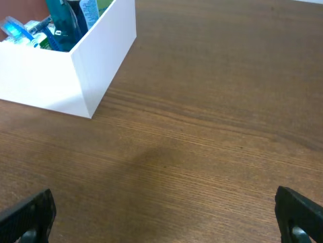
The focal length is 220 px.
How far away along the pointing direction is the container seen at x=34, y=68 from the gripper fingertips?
About 0.144 m, forward only.
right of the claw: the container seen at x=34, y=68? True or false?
false
